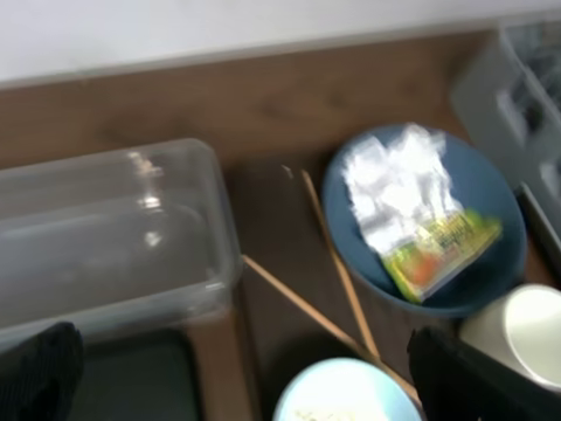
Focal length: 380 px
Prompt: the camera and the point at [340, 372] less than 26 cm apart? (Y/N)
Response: N

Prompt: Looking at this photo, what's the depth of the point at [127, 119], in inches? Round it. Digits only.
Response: 18

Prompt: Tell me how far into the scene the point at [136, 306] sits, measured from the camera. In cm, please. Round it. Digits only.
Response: 27

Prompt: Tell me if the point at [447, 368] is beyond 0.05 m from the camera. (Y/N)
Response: Y

